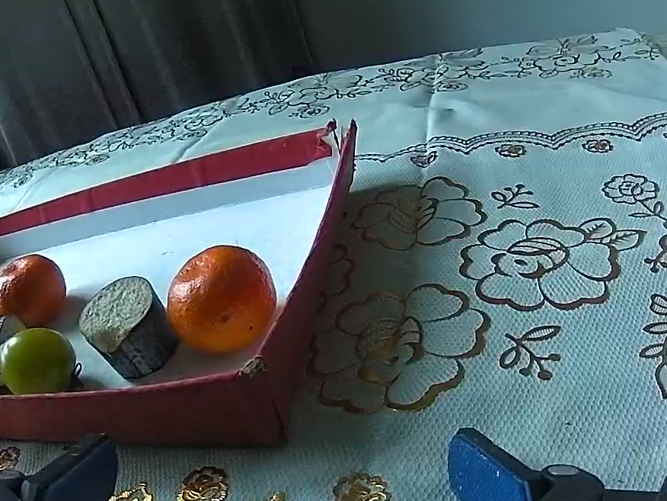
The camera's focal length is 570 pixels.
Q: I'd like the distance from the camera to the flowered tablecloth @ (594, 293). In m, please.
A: 0.191 metres.
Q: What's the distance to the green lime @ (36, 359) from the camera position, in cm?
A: 22.7 centimetres.
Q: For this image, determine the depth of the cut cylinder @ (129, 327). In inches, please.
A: 8.6 inches.
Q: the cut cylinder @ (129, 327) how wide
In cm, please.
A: 3.2 centimetres.
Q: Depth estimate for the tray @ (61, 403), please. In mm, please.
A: 189 millimetres.
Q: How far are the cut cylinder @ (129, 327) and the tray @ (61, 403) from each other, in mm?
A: 43 millimetres.
